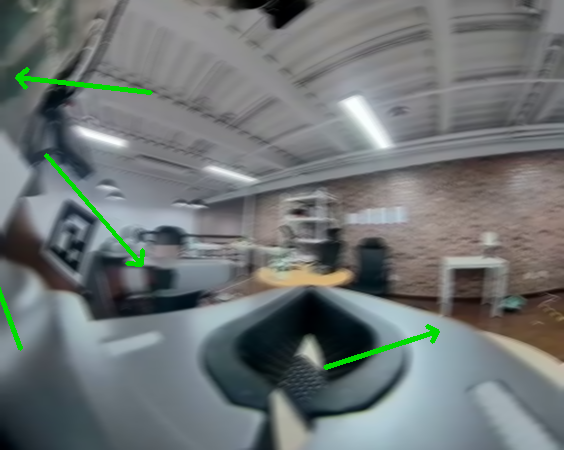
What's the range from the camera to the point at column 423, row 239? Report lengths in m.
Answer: 2.21 m.
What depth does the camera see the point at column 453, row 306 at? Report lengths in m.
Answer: 1.68 m.
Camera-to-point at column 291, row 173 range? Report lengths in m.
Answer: 4.06 m.
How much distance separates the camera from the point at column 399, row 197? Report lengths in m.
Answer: 2.52 m.
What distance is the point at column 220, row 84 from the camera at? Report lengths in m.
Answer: 1.77 m.
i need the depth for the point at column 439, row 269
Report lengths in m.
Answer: 2.00 m.
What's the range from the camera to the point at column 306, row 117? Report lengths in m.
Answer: 1.95 m.
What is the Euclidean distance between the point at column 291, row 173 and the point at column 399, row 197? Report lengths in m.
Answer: 2.53 m.
